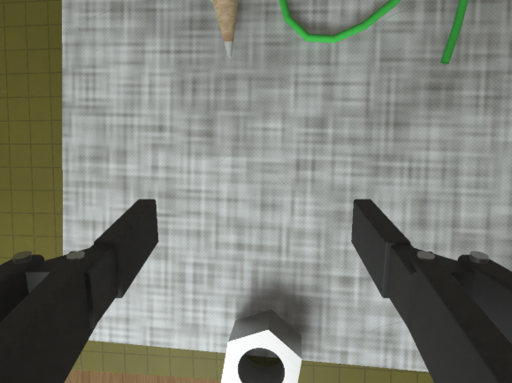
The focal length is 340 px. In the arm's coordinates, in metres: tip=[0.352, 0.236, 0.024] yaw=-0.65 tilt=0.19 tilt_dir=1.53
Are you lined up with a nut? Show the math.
Nut: at (269, 337)
Spot straight below the gripper: (264, 201)
Error right in the image ≈ 0.005 m
Error up in the image ≈ -0.066 m
Image right, in the arm's axes = (cos(yaw), sin(yaw)) = (cos(-0.65), sin(-0.65)) = (0.796, -0.605)
Image up, in the arm's axes = (-sin(yaw), cos(yaw)) = (0.605, 0.796)
Move = error right × image right + error up × image up = 0.005 × (0.796, -0.605) + (-0.066) × (0.605, 0.796) = (-0.036, -0.056) m
New position = tip + move = (0.352, 0.236) + (-0.036, -0.056) = (0.316, 0.180) m
Length of the move = √((-0.036)² + (-0.056)²) = 0.067 m
Lined up (within 0.02 m)? 0.067 ≥ 0.02, so no
